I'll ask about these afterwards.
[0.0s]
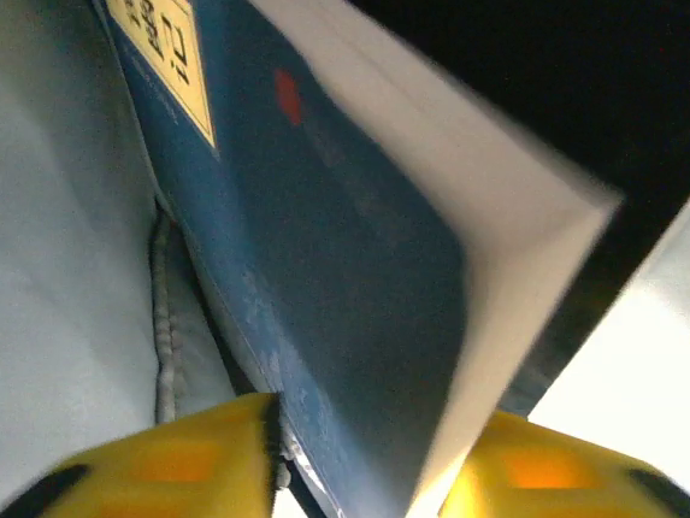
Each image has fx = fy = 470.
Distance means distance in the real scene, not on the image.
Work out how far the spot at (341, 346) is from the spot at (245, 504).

Approx. 2.8cm

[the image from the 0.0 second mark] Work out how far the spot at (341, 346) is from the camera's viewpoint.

Approx. 8.0cm

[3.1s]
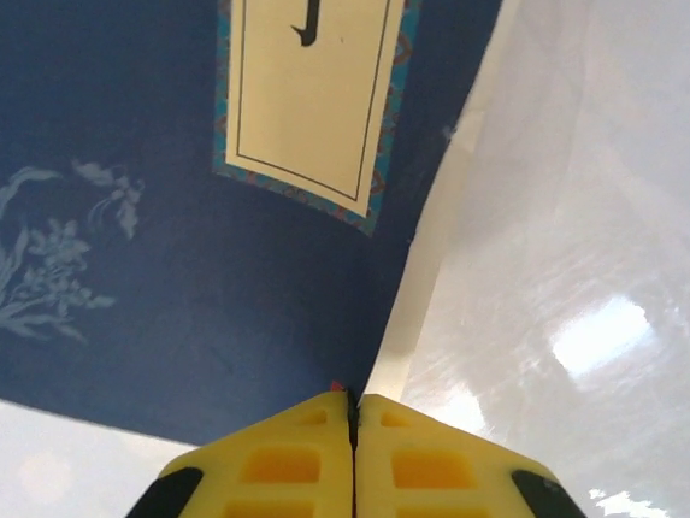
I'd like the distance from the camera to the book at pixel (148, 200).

Approx. 10.4cm

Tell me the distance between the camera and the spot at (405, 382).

Approx. 11.6cm

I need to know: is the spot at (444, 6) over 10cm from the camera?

No

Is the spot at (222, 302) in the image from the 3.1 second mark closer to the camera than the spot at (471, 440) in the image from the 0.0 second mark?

No

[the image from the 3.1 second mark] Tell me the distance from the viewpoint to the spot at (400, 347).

Approx. 11.1cm

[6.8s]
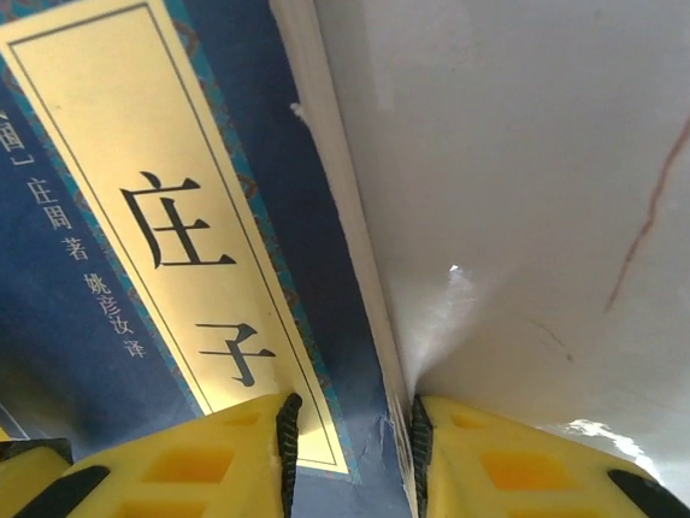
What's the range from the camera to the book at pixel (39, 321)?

Approx. 11.0cm

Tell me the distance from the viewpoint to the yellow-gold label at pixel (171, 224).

Approx. 8.4cm

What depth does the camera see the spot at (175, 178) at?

Approx. 7.8cm

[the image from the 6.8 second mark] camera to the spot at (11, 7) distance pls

Approx. 6.8cm

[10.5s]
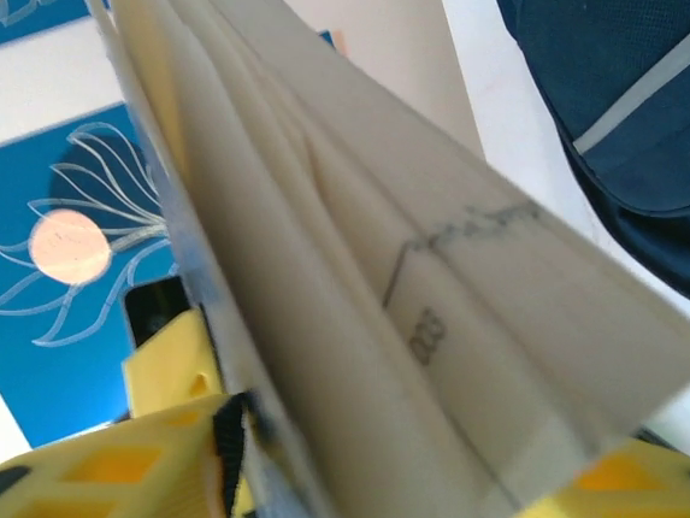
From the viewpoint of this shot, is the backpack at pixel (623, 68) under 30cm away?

Yes

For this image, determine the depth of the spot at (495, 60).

Approx. 48.3cm

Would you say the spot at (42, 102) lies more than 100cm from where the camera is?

No

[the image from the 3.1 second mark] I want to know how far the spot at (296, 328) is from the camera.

Approx. 10.9cm

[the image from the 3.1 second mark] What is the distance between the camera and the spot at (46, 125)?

Approx. 10.0cm

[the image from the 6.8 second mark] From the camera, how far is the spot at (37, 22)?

Approx. 6.9cm

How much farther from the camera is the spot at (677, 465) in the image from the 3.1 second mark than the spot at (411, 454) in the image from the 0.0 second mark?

4.2cm

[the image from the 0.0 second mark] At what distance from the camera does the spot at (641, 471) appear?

Approx. 6.4cm

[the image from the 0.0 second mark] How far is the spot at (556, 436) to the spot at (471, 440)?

Approx. 1.5cm

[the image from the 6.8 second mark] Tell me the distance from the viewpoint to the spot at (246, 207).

Approx. 7.8cm

